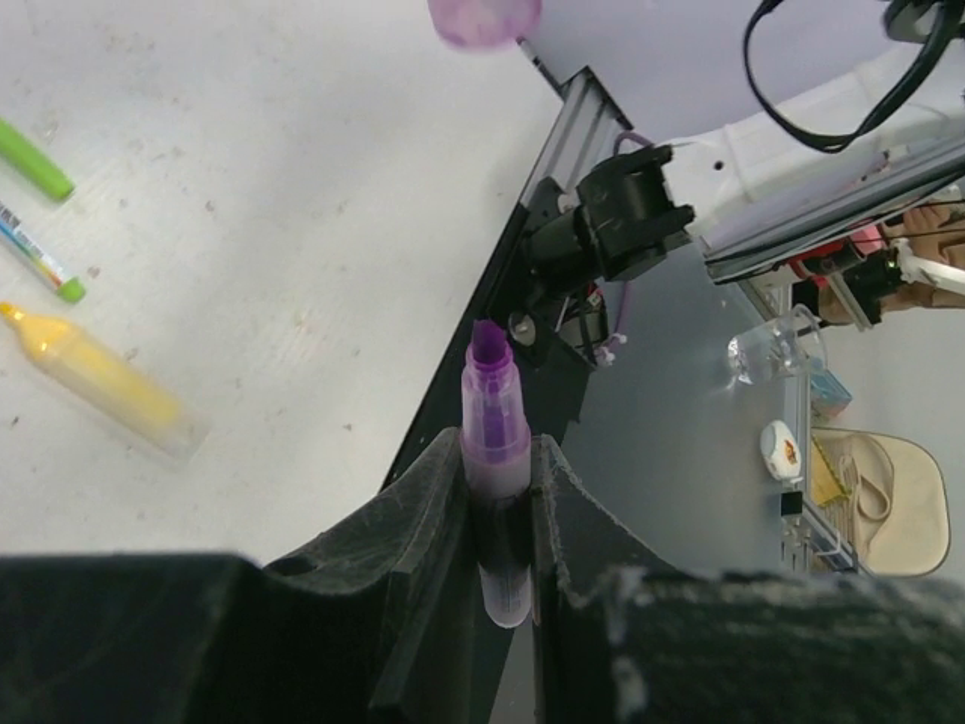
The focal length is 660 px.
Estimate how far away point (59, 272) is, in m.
0.302
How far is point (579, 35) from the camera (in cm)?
72.0
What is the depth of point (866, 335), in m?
2.936
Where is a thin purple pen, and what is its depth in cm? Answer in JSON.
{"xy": [496, 438], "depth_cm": 9.9}
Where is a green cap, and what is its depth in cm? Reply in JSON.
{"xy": [24, 159], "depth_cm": 30.5}
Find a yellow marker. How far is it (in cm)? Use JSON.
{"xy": [100, 380], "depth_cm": 30.0}
